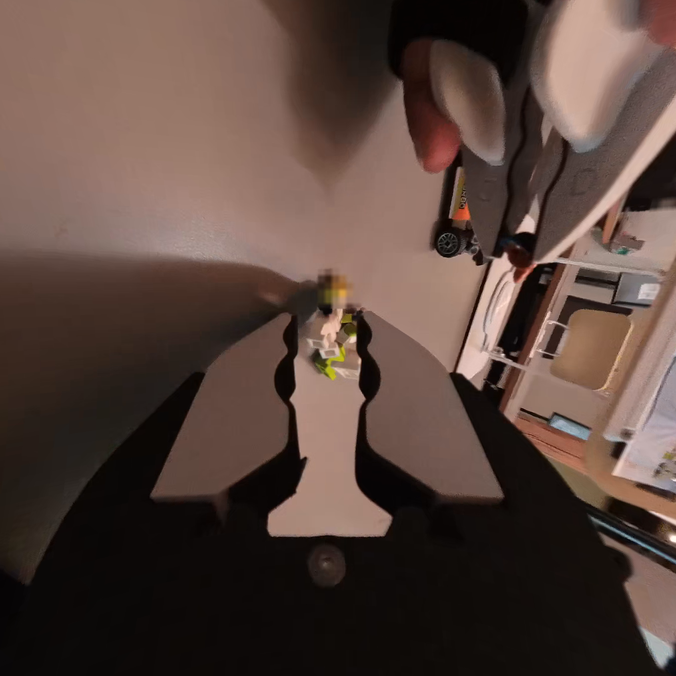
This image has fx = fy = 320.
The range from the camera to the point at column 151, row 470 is 6.6 cm.
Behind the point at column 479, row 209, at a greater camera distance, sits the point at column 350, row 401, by 8.7 cm.
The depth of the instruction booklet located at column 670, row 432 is 34.2 cm.
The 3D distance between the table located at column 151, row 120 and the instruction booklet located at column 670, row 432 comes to 49.1 cm.
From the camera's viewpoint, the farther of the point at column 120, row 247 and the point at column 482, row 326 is the point at column 482, row 326.
